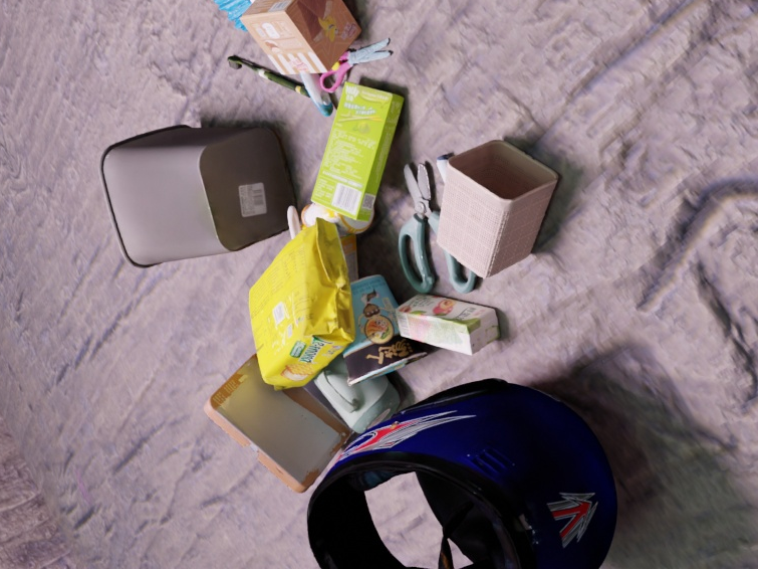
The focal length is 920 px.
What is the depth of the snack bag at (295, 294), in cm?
120.0
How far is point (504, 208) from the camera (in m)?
0.932
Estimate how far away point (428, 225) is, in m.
1.091
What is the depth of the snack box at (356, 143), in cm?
112.1
